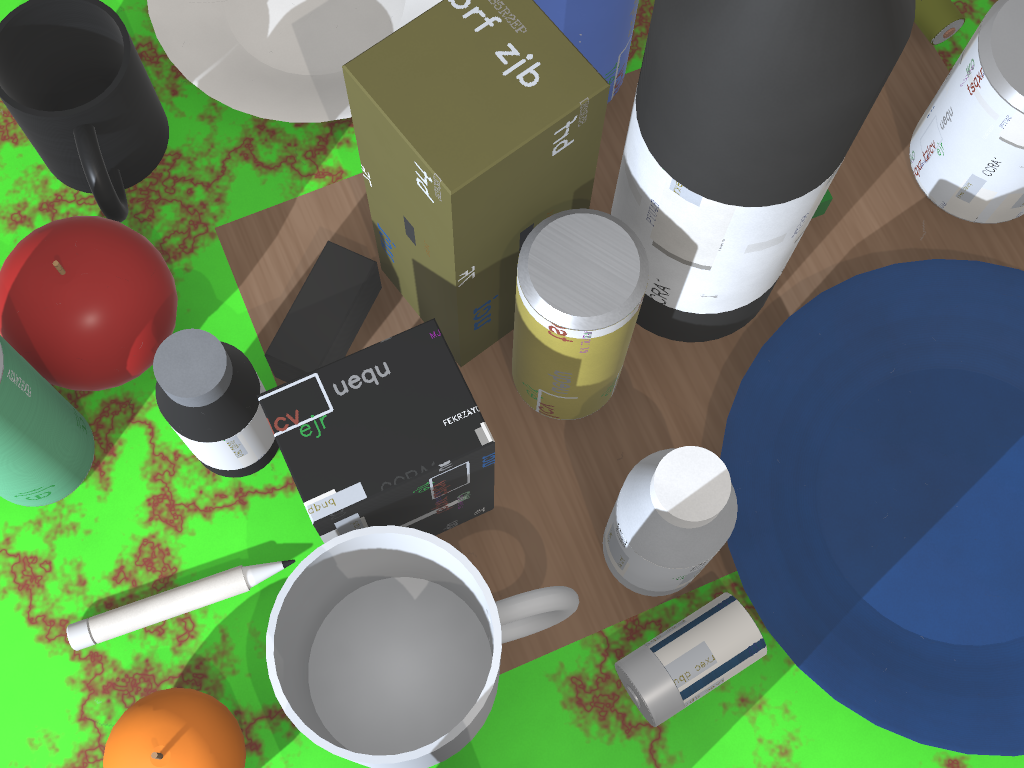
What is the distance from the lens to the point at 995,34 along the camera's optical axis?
589 millimetres

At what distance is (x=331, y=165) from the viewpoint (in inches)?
26.98

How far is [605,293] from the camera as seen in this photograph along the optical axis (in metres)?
0.521

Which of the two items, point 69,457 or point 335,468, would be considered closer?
point 335,468

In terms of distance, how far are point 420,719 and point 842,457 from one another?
23.7 cm

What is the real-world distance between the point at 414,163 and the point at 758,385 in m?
0.227

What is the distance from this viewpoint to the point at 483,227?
20.32 inches

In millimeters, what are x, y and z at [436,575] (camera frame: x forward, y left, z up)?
(592, 34, -86)

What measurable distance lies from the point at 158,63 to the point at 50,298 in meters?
0.182

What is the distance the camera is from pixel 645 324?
2.146 feet

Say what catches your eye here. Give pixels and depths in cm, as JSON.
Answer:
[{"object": "block", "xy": [325, 313], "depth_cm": 62.3}, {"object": "mug", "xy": [395, 645], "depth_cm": 60.5}]

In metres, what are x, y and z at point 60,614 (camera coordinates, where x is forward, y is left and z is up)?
(0.611, 0.210, -0.107)

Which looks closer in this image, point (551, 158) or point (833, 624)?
point (551, 158)

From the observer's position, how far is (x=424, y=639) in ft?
1.989

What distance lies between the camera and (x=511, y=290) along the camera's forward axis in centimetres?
60.5

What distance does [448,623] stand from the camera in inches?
23.97

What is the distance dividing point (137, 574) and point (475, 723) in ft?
0.623

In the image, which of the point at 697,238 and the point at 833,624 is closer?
the point at 697,238
